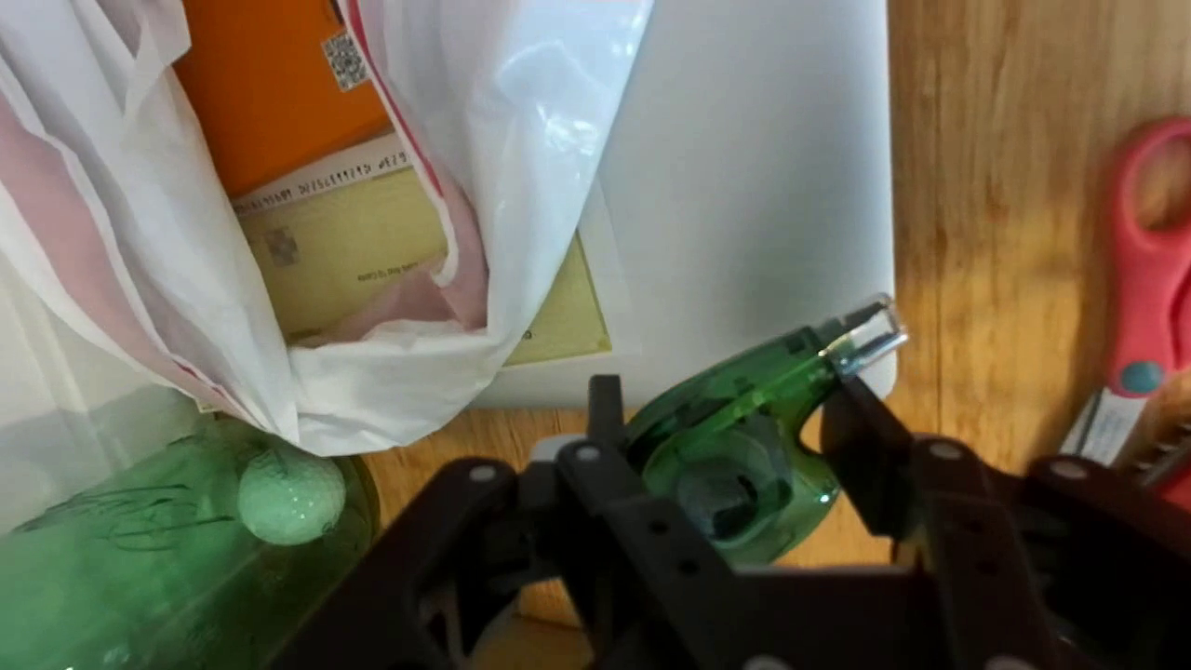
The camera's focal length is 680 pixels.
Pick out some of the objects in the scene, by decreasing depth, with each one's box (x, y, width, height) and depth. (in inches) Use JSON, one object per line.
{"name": "white golf ball", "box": [237, 444, 109, 102], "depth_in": 11.2}
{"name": "green plastic bottle", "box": [0, 421, 378, 249], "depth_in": 10.3}
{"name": "yellow paper envelope", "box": [241, 169, 369, 196], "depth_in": 10.2}
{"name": "orange box", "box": [175, 0, 216, 198], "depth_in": 8.8}
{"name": "white laptop", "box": [476, 0, 418, 407], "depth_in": 7.9}
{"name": "red scissors", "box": [1062, 116, 129, 348], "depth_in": 7.2}
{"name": "white plastic bag", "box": [0, 0, 651, 455], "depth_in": 7.0}
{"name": "green plastic bottle", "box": [626, 296, 280, 269], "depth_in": 6.2}

